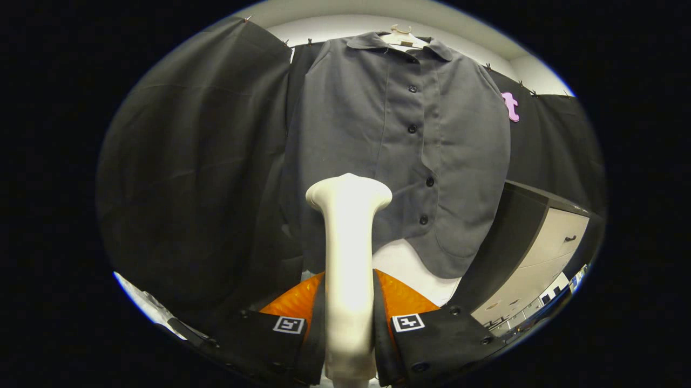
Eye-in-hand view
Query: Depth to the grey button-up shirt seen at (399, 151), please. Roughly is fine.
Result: 29 cm
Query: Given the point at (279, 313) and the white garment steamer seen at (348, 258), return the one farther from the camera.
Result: The white garment steamer seen at (348, 258)
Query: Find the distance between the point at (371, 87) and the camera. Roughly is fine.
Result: 27 cm
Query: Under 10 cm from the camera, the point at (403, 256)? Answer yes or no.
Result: No
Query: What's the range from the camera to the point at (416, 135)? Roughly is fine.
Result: 28 cm
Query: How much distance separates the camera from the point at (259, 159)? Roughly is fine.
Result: 85 cm
